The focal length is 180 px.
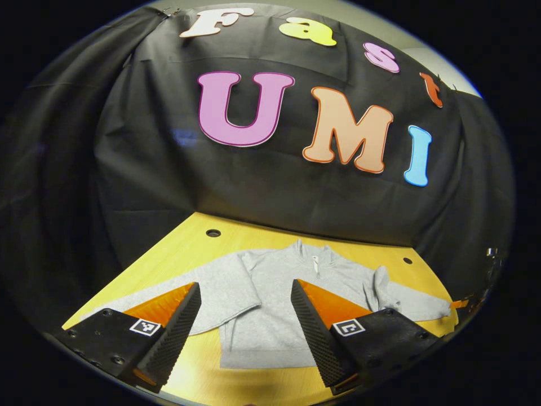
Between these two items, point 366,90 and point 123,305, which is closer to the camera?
point 123,305

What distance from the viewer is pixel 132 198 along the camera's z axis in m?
0.549

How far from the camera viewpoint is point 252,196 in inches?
24.08

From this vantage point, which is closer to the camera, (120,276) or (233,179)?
(120,276)

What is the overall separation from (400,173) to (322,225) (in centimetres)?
39.5

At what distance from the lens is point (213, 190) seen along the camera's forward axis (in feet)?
2.000

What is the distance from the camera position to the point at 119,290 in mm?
237

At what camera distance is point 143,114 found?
1.493 feet

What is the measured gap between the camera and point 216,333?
0.739 ft

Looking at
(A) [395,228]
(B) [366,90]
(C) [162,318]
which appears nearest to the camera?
(C) [162,318]

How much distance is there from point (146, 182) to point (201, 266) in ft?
1.410

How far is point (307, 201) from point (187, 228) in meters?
0.419

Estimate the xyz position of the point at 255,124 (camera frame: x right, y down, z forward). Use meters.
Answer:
(-0.040, -0.278, 0.512)

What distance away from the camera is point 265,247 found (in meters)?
0.536

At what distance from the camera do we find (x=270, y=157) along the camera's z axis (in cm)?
55.6

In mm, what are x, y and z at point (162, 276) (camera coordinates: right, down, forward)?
(-238, 190, 321)

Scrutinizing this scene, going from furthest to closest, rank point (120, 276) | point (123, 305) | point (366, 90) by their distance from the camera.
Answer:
1. point (366, 90)
2. point (120, 276)
3. point (123, 305)

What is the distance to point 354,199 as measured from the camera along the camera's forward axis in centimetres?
59.5

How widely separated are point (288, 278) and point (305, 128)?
491 millimetres

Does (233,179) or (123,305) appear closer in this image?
(123,305)

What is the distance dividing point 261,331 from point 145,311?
10.23 inches

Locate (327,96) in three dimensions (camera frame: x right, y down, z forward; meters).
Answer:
(0.195, -0.383, 0.464)

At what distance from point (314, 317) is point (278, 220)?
556 mm
